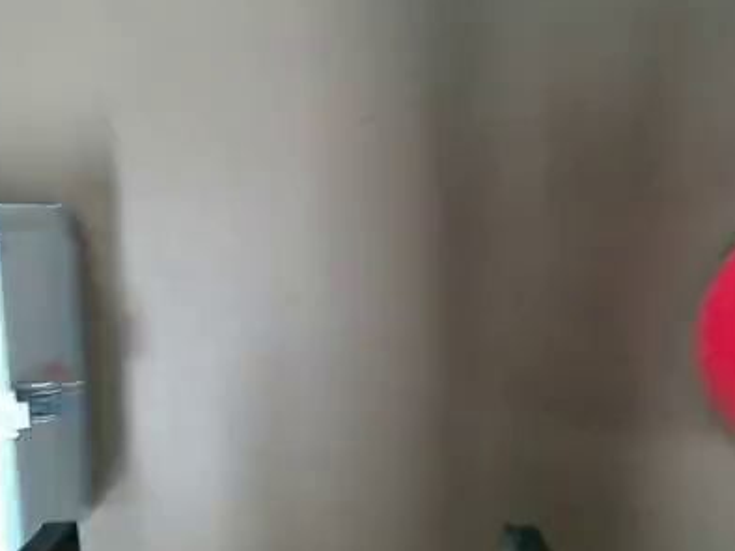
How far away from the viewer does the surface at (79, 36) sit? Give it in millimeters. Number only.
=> 531
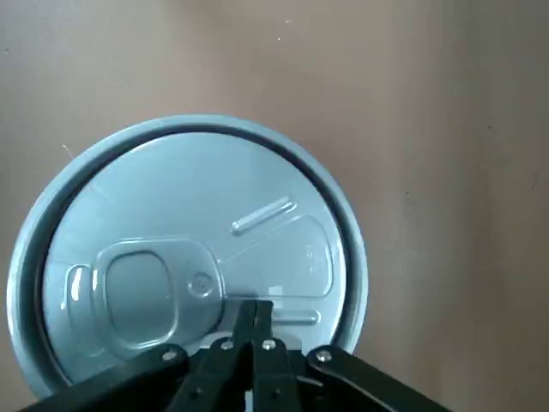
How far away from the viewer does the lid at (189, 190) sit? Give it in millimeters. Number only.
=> 162
